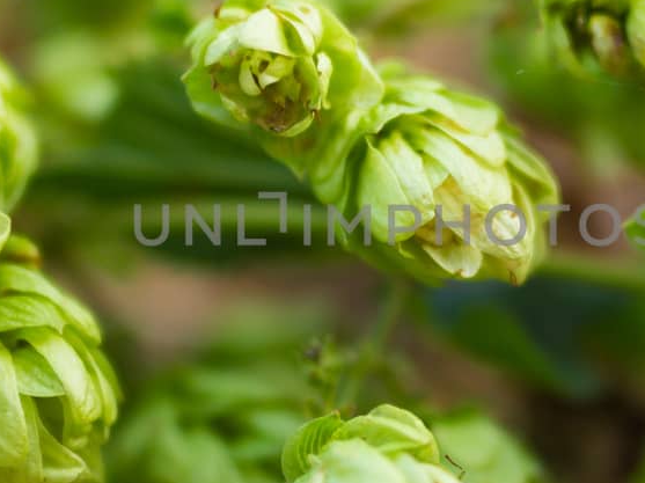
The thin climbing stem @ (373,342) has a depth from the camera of 7.4 in.
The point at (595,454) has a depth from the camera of 9.4 in.
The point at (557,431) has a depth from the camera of 9.4 in.
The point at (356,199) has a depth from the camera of 6.7 in.
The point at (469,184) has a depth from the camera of 6.5 in.
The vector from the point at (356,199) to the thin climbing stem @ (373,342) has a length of 0.9 in.
